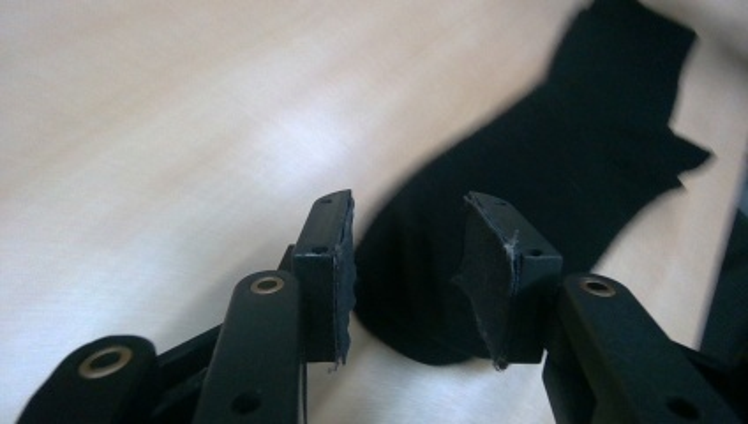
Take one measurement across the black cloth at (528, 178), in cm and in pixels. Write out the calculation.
Real span ~ 8.1 cm
Edges: (480, 129), (600, 253)
Span in pixels = sqrt((600 - 480)**2 + (253 - 129)**2) = 173 px
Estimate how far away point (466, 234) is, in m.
0.108
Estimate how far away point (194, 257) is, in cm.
13.5
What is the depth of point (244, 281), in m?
0.075
